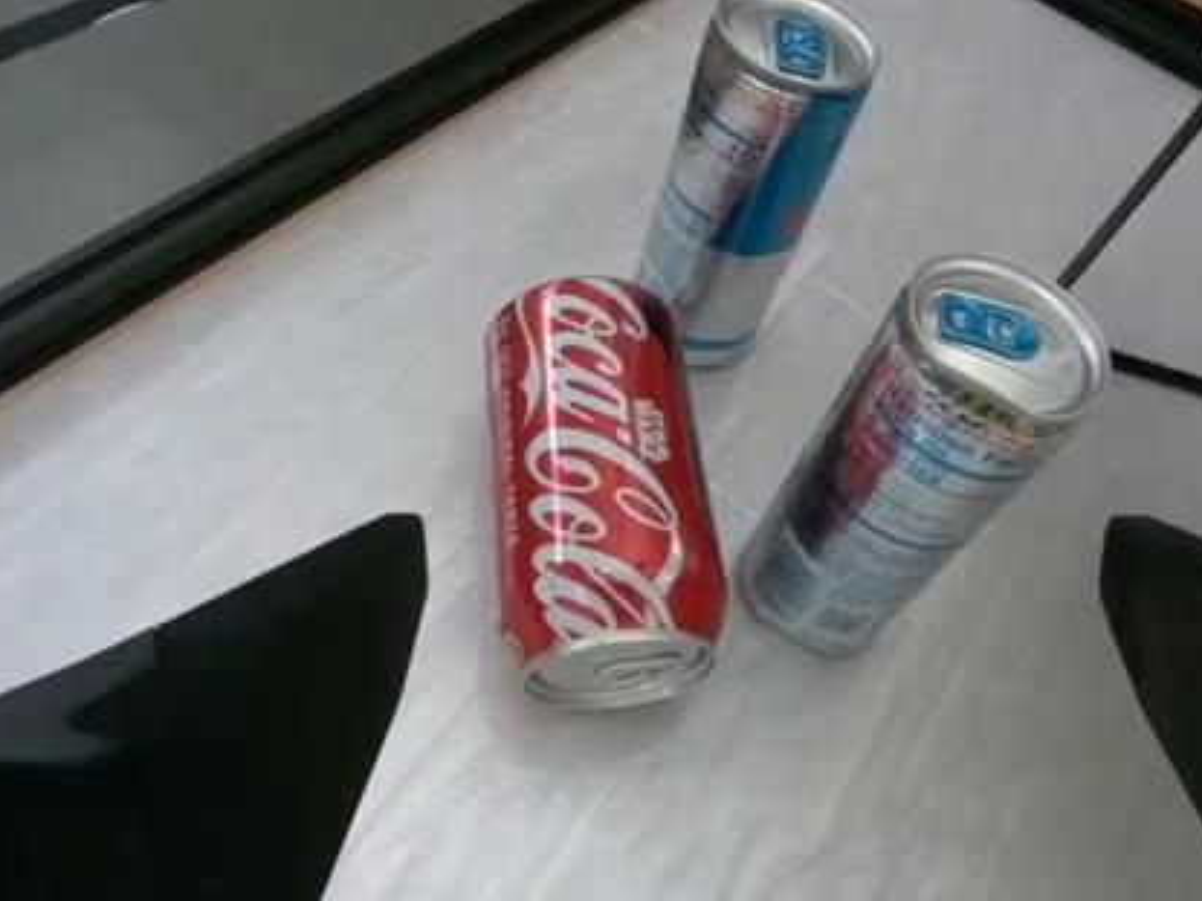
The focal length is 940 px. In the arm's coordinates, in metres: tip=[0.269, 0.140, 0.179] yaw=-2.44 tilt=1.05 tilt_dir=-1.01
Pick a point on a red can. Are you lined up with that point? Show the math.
Red can: pixel (609, 554)
Going straight down, the gripper lands at: (544, 891)
Gap right in the picture: about 0.002 m
Gap up in the picture: about 0.065 m
Picture right, in the arm's axes = (cos(yaw), sin(yaw)) = (cos(-2.44), sin(-2.44)) = (-0.764, -0.645)
Picture up, in the arm's axes = (-sin(yaw), cos(yaw)) = (0.645, -0.764)
Move = gap right * picture right + gap up * picture up = 0.002 * (-0.764, -0.645) + 0.065 * (0.645, -0.764) = (0.040, -0.051) m
Goal = tip + move = (0.269, 0.140) + (0.040, -0.051) = (0.309, 0.089) m
Distance to move = sqrt(0.040^2 + (-0.051)^2) = 0.065 m
Lined up (within 0.02 m)? 0.065 >= 0.02, so no
